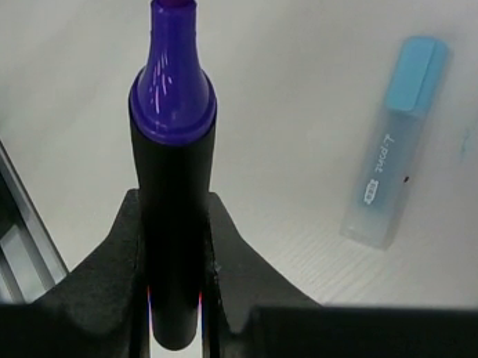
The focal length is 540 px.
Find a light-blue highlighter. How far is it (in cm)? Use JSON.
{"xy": [391, 143], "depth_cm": 28.5}
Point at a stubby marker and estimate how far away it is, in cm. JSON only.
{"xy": [174, 162], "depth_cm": 10.2}
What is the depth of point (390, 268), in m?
0.277
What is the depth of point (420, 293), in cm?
26.6
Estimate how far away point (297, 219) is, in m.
0.311
